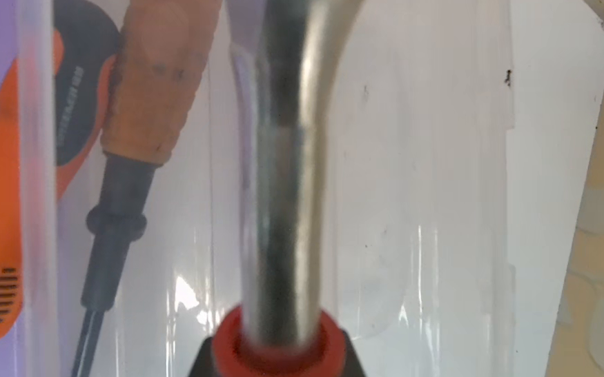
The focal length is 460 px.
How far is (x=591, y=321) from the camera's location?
20.61 inches

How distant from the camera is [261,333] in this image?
6.7 cm

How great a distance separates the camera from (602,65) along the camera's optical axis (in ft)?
1.576

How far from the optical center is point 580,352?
52.4 cm

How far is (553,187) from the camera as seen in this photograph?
452 mm

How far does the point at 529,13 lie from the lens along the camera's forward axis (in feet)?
1.317

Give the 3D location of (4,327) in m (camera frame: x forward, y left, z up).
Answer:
(0.123, 0.077, -0.033)

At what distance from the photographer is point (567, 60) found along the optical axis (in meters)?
0.442

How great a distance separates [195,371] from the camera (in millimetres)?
76

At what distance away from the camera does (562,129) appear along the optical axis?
449 millimetres

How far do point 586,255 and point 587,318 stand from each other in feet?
0.195

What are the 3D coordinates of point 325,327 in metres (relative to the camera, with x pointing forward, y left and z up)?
(0.072, -0.003, -0.018)

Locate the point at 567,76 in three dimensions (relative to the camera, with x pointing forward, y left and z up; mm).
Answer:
(445, -248, 102)
